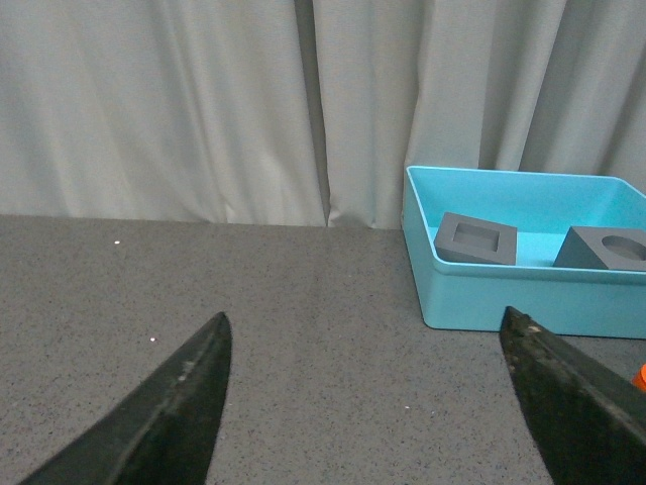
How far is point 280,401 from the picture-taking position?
384 mm

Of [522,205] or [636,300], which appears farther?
[522,205]

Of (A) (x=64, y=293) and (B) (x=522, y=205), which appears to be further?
(B) (x=522, y=205)

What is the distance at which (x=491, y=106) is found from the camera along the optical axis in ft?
1.83

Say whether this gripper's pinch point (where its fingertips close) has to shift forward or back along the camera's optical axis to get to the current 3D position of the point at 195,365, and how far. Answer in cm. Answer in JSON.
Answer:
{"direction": "back", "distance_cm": 2.4}

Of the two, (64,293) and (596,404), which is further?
(64,293)

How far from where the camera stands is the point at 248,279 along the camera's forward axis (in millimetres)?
536

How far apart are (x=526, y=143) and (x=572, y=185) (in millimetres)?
97

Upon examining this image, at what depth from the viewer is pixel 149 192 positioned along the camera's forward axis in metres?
0.62

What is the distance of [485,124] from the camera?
0.57 metres

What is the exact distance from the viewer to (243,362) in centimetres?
42.2

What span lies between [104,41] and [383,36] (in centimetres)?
35.0

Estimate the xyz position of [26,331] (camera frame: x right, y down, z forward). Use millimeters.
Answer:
(-332, 93, 448)

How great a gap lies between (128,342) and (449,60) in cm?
50.5

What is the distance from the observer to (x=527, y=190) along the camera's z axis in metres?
0.61

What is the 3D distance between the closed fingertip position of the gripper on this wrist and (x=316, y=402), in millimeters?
311

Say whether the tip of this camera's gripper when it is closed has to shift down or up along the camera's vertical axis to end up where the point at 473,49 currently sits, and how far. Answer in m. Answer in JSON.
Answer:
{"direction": "up", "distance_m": 0.265}

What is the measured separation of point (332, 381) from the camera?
0.41 meters

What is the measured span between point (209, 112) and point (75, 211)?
29.4 cm

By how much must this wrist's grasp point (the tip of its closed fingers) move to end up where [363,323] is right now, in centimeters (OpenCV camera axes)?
(3.8, 6.9, 37.1)

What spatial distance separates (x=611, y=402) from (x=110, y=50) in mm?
607

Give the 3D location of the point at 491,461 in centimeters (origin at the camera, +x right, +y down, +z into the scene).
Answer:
(14.4, 18.1, 34.1)

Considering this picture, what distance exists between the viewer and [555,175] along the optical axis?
0.60 meters

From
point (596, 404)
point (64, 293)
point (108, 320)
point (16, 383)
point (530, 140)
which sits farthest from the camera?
point (530, 140)

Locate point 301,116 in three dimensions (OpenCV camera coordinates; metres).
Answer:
(-0.029, -0.181, 0.552)

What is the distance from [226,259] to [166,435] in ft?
1.71

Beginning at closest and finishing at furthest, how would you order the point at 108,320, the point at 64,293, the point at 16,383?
1. the point at 16,383
2. the point at 108,320
3. the point at 64,293
